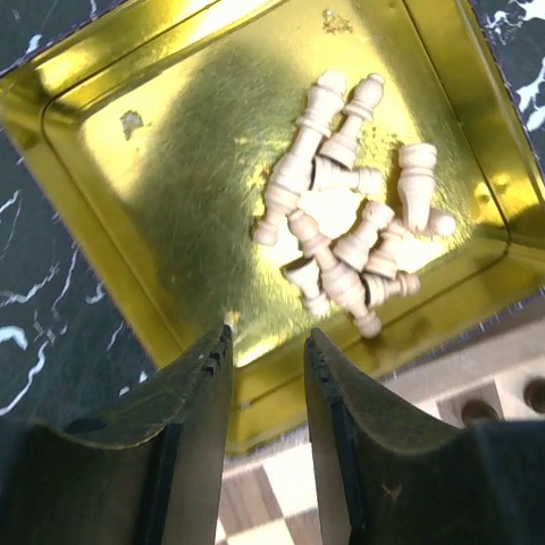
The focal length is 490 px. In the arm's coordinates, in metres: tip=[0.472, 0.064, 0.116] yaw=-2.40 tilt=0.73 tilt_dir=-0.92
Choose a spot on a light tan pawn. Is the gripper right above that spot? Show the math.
Light tan pawn: at (341, 147)
Going straight down, the gripper lands at: (254, 286)
Gap right in the picture ~ 0.038 m
Gap up in the picture ~ 0.065 m
Picture right, in the arm's axes = (cos(yaw), sin(yaw)) = (cos(-2.40), sin(-2.40)) = (-0.737, -0.675)
Picture up, in the arm's axes = (-sin(yaw), cos(yaw)) = (0.675, -0.737)
Move = gap right * picture right + gap up * picture up = 0.038 * (-0.737, -0.675) + 0.065 * (0.675, -0.737) = (0.016, -0.074) m
Target = tip + move = (0.472, 0.064) + (0.016, -0.074) = (0.488, -0.010) m
Distance to move = sqrt(0.016**2 + (-0.074)**2) = 0.076 m
Lined up (within 0.02 m)? 0.076 >= 0.02, so no
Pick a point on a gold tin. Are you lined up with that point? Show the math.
Gold tin: at (147, 112)
Going straight down, the gripper lands at: (254, 286)
Gap right in the picture ~ -0.047 m
Gap up in the picture ~ 0.080 m
Picture right, in the arm's axes = (cos(yaw), sin(yaw)) = (cos(-2.40), sin(-2.40)) = (-0.737, -0.675)
Picture up, in the arm's axes = (-sin(yaw), cos(yaw)) = (0.675, -0.737)
Move = gap right * picture right + gap up * picture up = -0.047 * (-0.737, -0.675) + 0.080 * (0.675, -0.737) = (0.089, -0.027) m
Target = tip + move = (0.472, 0.064) + (0.089, -0.027) = (0.561, 0.037) m
Distance to move = sqrt(0.089**2 + (-0.027)**2) = 0.093 m
Lined up (within 0.02 m)? 0.093 >= 0.02, so no
